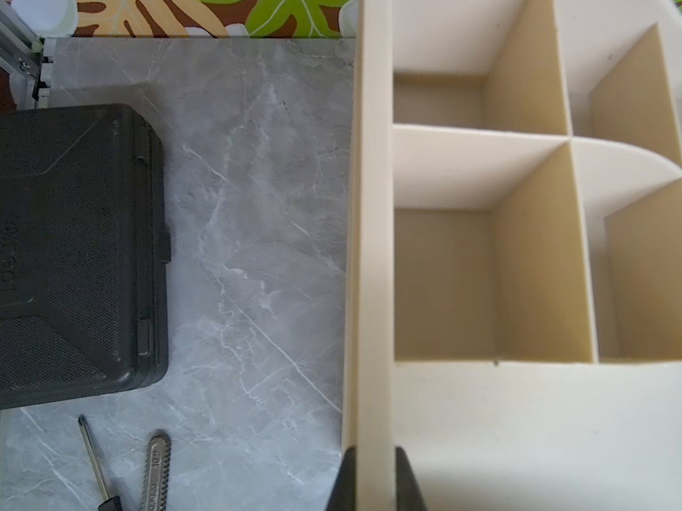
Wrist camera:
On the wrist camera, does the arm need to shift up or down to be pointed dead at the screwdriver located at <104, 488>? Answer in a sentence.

Go down.

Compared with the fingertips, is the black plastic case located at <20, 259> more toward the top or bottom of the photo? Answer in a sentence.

The black plastic case located at <20, 259> is nearer the top of the photo than the fingertips.

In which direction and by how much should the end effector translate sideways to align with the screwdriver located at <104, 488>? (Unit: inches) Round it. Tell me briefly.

About 9 inches to the left, I think.

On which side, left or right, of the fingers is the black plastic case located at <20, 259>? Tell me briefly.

From what I can see, left.

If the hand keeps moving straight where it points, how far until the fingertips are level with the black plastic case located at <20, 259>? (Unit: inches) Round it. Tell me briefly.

Something like 8 inches.

